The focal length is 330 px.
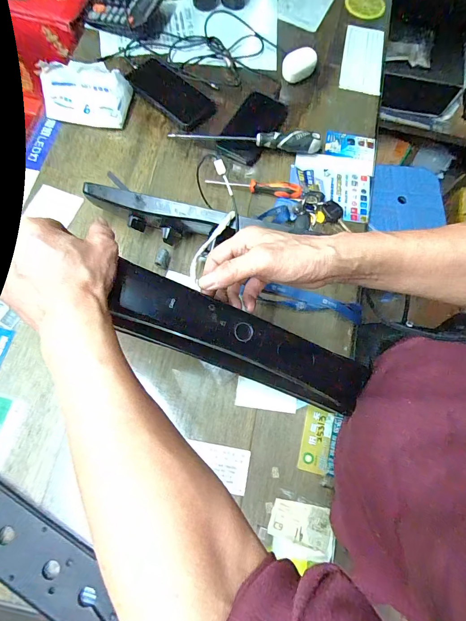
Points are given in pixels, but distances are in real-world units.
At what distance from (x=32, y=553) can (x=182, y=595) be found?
1.192 feet

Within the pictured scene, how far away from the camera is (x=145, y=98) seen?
612 millimetres

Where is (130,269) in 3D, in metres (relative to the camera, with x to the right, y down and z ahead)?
(-0.099, -0.040, 0.320)

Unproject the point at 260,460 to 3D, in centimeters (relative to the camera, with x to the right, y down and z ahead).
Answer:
(3.6, 19.9, 43.7)

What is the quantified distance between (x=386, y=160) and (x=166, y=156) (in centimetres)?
87.8

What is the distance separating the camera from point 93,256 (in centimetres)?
27.7

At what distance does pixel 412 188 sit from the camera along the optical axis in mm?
1019

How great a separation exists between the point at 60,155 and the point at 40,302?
0.46m

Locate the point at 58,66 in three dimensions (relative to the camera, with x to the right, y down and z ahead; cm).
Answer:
(-30.1, -42.2, 57.2)

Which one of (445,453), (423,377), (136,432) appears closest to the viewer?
(136,432)

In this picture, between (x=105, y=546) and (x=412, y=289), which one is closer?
(x=105, y=546)

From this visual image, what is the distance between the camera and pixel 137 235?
525 millimetres

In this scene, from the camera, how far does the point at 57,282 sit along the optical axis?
250 millimetres

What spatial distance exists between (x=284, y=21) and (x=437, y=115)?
58.3cm

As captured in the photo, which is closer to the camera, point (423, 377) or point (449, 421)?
point (449, 421)

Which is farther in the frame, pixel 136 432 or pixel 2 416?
pixel 2 416

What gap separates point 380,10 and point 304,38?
0.583 ft

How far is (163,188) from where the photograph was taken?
57.2 cm

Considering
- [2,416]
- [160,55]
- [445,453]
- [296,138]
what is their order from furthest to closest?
[160,55] → [296,138] → [2,416] → [445,453]

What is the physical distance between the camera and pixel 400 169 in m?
1.03

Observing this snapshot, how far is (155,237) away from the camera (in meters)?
0.52

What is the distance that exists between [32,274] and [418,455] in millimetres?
327

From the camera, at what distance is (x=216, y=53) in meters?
0.64
